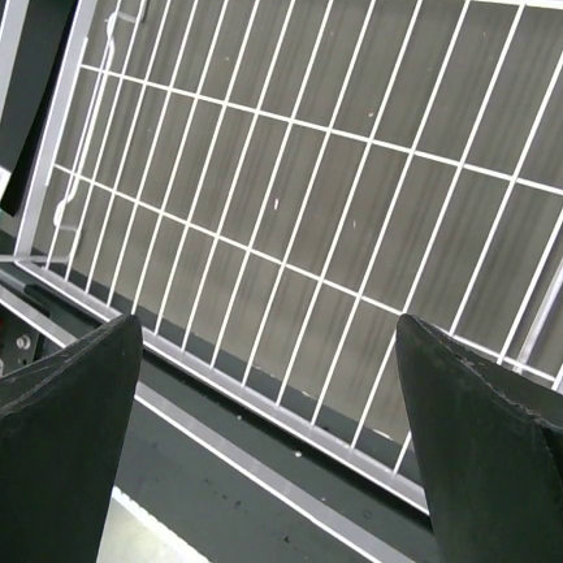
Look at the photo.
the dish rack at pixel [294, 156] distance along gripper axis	20 cm
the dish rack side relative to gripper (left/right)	right
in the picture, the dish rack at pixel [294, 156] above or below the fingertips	above
